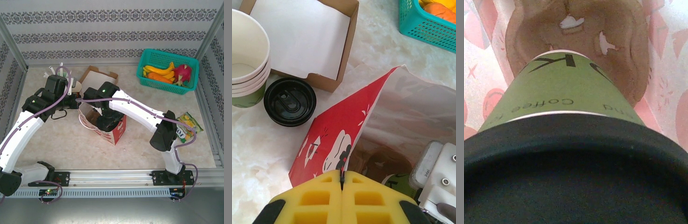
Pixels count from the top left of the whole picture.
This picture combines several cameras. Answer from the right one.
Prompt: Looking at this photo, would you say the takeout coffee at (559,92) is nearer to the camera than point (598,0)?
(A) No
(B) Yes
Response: B

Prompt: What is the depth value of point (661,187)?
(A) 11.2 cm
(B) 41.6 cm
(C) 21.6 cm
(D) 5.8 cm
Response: D

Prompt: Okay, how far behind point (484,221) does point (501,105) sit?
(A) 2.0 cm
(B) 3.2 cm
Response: B

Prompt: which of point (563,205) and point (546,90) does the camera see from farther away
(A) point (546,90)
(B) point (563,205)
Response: A

